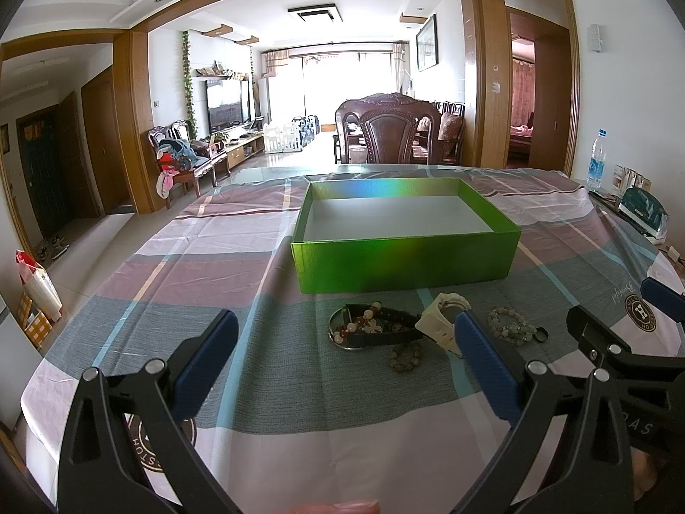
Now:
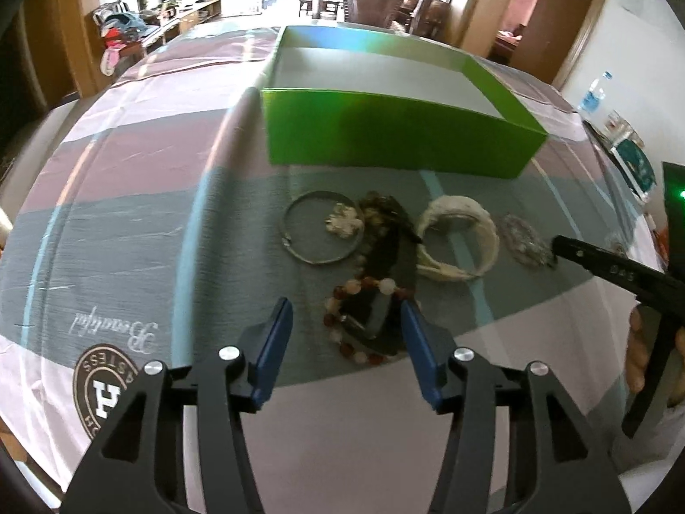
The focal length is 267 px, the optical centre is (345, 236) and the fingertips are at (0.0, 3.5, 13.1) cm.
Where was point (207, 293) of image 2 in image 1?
[253, 371]
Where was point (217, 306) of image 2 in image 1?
[259, 381]
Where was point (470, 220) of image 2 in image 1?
[457, 308]
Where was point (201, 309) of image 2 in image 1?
[247, 381]
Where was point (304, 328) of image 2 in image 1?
[320, 397]
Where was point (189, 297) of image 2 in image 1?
[239, 373]
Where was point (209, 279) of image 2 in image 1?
[256, 363]
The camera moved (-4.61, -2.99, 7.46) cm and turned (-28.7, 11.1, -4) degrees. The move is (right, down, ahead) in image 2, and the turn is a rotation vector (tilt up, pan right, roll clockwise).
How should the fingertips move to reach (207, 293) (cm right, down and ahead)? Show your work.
In image 1: (253, 371)
Lens distortion: too large to triangulate
Estimated depth ~ 14.5 cm
Right of the camera ~ -8.4 cm
Down from the camera ~ 3.5 cm
Offset = (right, down, depth) - fingertips = (-8.4, 3.5, 14.5) - (0.0, 3.5, 13.1) = (-8.4, 0.0, 1.4) cm
Between the fingers? no
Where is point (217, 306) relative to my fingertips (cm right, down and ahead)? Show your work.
In image 1: (259, 381)
Lens distortion: too large to triangulate
Estimated depth ~ 14.8 cm
Right of the camera ~ -7.9 cm
Down from the camera ~ 4.4 cm
Offset = (right, down, depth) - fingertips = (-7.9, 4.4, 14.8) - (0.0, 3.5, 13.1) = (-7.9, 0.9, 1.7) cm
Between the fingers? no
